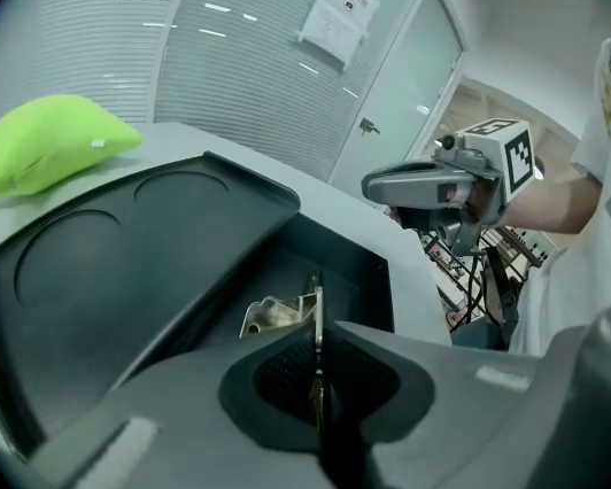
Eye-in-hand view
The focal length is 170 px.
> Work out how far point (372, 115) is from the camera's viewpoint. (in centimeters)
95.2 centimeters.
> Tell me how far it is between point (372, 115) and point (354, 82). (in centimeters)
29.1 centimeters.
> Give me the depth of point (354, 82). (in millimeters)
731 millimeters.
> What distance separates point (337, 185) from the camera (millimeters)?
1279 millimeters.
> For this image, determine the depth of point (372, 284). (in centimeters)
18.5 centimeters.
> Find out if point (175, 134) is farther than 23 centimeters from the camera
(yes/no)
Yes.
